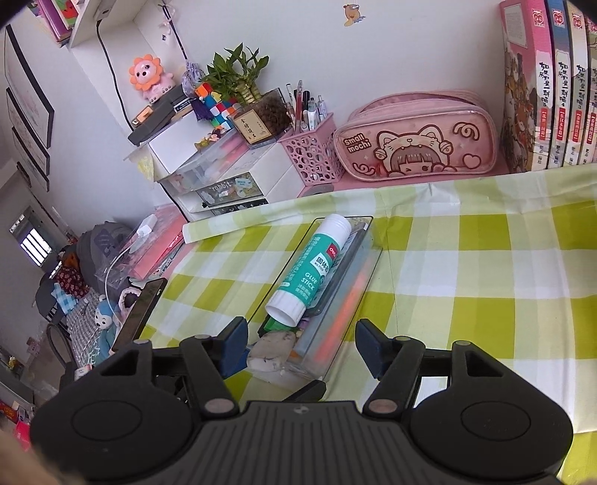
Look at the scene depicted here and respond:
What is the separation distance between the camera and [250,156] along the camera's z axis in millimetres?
439

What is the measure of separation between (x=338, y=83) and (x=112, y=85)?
0.43 meters

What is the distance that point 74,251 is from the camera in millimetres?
2255

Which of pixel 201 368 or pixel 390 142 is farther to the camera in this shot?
pixel 390 142

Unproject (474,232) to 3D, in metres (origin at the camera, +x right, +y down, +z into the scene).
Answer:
(0.180, -0.028, 0.247)

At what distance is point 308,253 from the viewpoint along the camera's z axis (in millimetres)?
236

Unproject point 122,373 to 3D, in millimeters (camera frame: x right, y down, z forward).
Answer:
(-51, 32, 63)

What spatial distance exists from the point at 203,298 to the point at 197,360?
0.33 m

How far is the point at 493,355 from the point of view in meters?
0.16

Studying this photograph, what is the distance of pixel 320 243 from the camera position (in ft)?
0.80

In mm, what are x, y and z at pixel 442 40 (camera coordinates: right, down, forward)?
(190, -294, 247)

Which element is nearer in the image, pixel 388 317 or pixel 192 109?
pixel 388 317

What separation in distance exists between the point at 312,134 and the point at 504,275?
0.33 m

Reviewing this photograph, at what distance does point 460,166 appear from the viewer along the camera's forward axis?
0.990ft

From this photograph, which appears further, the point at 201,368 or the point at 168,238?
the point at 168,238

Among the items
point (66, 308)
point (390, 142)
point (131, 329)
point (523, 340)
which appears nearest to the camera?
point (523, 340)

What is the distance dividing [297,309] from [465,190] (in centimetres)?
22.8

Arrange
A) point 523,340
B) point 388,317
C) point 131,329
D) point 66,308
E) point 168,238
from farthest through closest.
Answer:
point 66,308 → point 168,238 → point 131,329 → point 388,317 → point 523,340

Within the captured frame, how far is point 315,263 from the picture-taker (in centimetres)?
23.1

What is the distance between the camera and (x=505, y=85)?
24.3cm

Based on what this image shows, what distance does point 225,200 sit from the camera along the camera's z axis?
457 mm

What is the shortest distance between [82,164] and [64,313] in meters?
1.93

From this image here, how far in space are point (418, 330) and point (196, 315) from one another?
0.29 m
